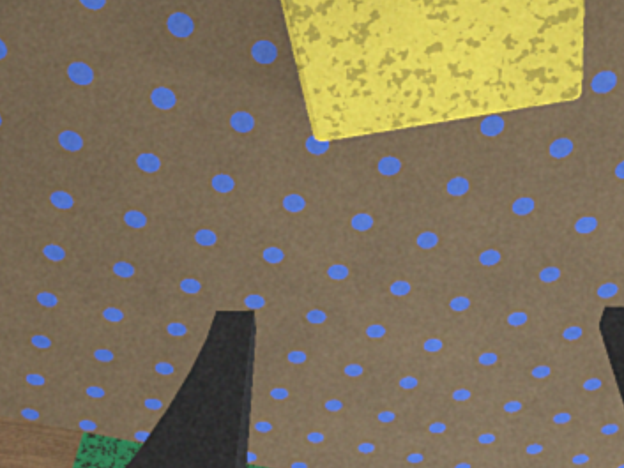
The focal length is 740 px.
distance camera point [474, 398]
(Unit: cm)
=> about 37.8cm
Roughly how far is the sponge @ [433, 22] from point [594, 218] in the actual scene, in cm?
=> about 12.9cm
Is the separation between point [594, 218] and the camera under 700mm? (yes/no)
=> yes
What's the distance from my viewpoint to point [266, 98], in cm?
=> about 27.1cm
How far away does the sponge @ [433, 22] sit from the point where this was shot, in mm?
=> about 219mm
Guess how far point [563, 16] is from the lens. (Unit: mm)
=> about 217mm
